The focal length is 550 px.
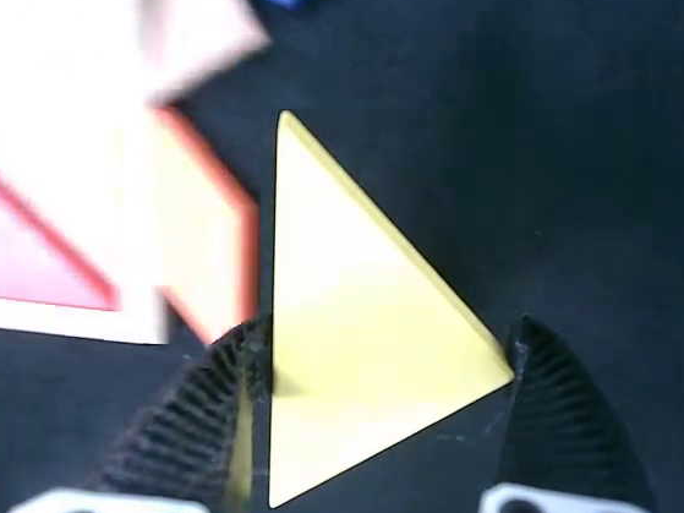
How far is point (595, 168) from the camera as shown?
15.9cm

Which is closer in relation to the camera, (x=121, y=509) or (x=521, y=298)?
(x=121, y=509)

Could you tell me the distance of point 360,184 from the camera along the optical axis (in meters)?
0.16

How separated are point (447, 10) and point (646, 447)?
160 millimetres

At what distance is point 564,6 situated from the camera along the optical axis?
0.478 feet

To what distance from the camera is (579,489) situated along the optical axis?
80 mm

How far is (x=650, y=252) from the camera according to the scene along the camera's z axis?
6.64 inches

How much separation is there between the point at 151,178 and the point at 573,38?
0.396ft

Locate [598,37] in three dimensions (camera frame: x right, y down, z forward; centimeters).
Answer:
(6.9, -5.9, 14.8)

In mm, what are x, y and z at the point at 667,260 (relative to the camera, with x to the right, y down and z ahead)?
(100, 1, 170)

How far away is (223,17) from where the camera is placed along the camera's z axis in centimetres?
14.1

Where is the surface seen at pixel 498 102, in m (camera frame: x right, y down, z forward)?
(0.043, -0.042, 0.153)

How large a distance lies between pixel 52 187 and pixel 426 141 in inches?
4.23

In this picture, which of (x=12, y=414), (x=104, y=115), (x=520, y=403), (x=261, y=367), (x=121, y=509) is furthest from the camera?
(x=12, y=414)

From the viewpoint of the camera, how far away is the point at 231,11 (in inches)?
5.52

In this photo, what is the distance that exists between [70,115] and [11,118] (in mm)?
17

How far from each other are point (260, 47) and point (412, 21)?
41mm

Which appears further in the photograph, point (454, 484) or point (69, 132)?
point (454, 484)

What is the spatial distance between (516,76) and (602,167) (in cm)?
3.7

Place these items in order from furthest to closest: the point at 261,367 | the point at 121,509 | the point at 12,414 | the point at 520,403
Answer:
1. the point at 12,414
2. the point at 261,367
3. the point at 520,403
4. the point at 121,509

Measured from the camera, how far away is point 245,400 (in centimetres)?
10.5

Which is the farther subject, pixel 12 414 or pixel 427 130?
pixel 12 414

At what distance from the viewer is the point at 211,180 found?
0.506 ft
